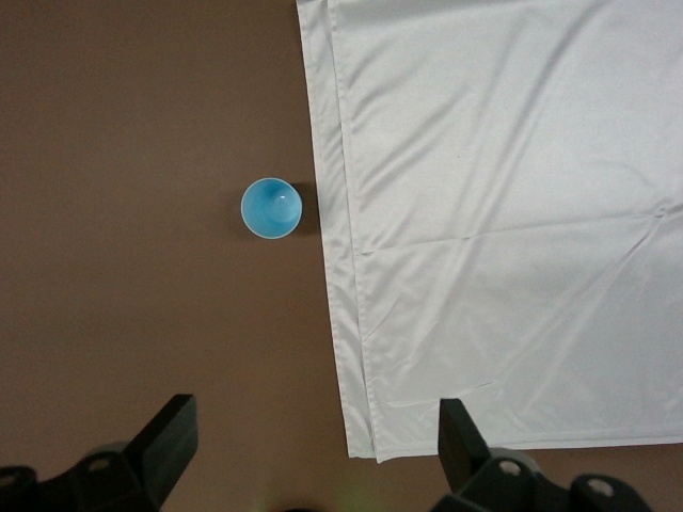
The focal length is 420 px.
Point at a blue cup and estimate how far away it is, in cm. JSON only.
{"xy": [271, 203], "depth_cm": 59.9}
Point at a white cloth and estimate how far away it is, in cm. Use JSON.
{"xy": [498, 138], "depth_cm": 57.0}
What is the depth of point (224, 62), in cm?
56.4
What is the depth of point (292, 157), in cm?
58.7
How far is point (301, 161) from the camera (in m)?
0.588
